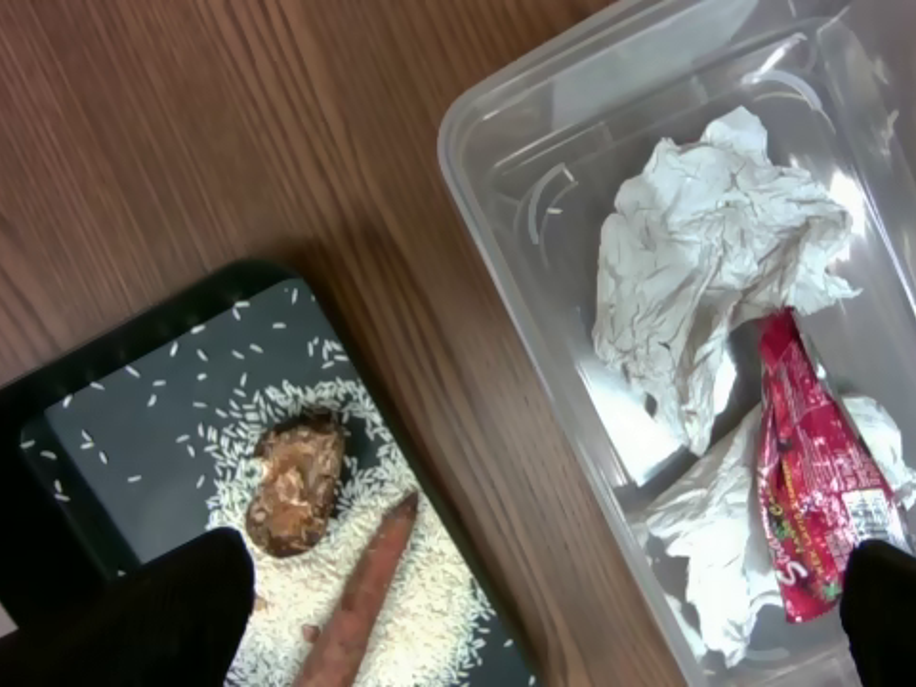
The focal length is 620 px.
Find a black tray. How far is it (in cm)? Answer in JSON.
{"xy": [48, 546], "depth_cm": 29.6}
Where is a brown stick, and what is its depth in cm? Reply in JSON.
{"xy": [333, 640], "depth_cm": 28.9}
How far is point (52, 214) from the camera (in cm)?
28.6
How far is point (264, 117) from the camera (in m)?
0.284
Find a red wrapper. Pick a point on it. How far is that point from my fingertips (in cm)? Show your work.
Where the fingertips would meet: at (543, 565), depth ≈ 9.5 cm
Red wrapper: at (825, 495), depth ≈ 27.2 cm
Forward = object depth − fingertip depth = 27.2 − 9.5 = 17.7 cm
Right of the fingertips ≈ 12.2 cm
Down from the fingertips ≈ 3.2 cm
Straight-line distance = √(forward² + right² + down²) = √(17.7² + 12.2² + 3.2²) = 21.7 cm
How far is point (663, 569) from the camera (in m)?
0.308
